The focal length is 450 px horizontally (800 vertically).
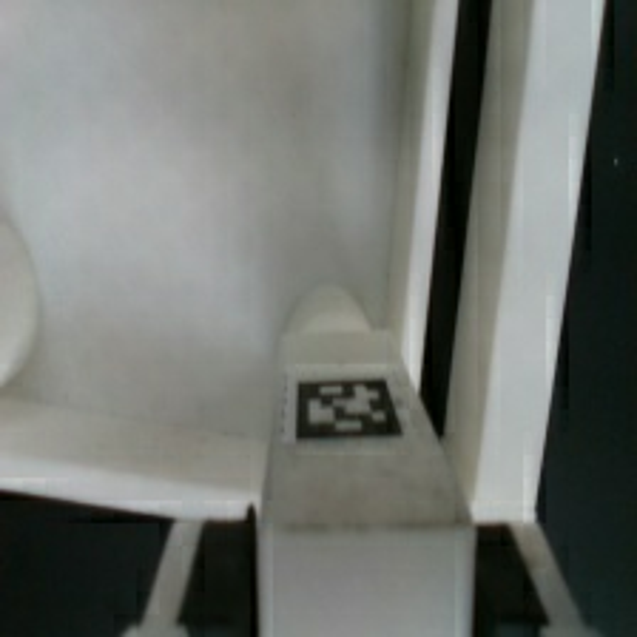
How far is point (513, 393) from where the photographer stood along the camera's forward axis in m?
0.141

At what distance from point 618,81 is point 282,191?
0.390ft

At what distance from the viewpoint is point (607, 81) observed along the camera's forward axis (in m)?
0.156

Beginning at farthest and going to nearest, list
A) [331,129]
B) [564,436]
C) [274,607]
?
[564,436] > [331,129] > [274,607]

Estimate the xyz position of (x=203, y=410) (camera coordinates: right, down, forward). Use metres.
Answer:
(-0.043, 0.020, 0.163)

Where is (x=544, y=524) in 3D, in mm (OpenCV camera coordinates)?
(88, 47, 178)

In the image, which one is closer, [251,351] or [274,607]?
[274,607]

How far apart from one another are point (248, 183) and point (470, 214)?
78 mm

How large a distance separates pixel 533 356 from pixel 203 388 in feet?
0.363

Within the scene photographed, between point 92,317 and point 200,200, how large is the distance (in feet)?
0.145

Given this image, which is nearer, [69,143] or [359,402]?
[359,402]

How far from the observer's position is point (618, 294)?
0.550 feet

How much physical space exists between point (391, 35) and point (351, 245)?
0.041 m

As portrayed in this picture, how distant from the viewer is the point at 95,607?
0.172 metres

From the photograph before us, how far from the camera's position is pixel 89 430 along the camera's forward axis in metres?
0.151

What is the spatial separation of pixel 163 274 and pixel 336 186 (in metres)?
0.062

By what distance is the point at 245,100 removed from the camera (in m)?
0.150

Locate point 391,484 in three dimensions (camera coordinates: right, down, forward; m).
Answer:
(0.011, 0.015, 0.072)

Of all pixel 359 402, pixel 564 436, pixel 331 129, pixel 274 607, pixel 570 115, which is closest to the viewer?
pixel 274 607

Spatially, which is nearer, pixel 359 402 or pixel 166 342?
pixel 359 402

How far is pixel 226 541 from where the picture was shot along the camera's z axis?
8.0 centimetres

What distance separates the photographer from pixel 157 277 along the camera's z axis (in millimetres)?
156

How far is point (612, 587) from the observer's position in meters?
0.184
